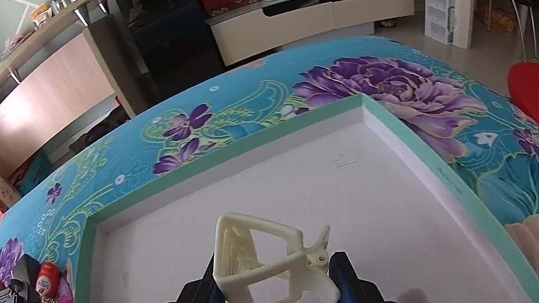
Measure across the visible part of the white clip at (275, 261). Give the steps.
True span ≈ 4.4 cm
Opposite edges: (213, 268), (328, 256)
Apparent span = √((328 - 213)² + (268 - 256)²) = 116 px
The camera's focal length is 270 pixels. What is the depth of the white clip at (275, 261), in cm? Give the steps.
Distance from the camera = focal length × true span / apparent span = 270 × 4.4 / 116 = 10.2 cm
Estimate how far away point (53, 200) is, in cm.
29.6
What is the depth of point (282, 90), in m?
0.304
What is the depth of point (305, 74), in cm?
31.7
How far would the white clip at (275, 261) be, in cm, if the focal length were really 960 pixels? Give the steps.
Distance from the camera = focal length × true span / apparent span = 960 × 4.4 / 116 = 36.4 cm
